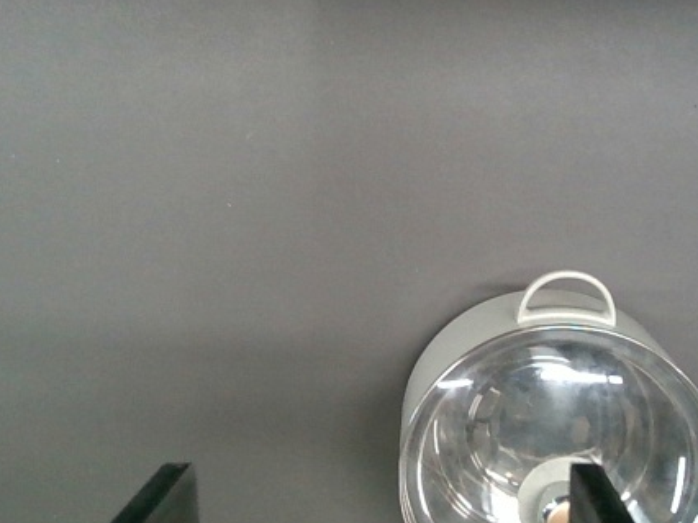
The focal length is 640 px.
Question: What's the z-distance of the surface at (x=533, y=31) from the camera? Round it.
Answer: 0.53 metres

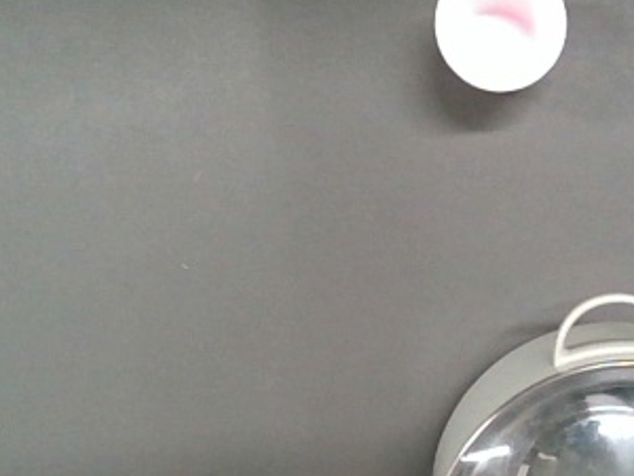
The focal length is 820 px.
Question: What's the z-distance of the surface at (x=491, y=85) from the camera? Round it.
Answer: 0.52 metres

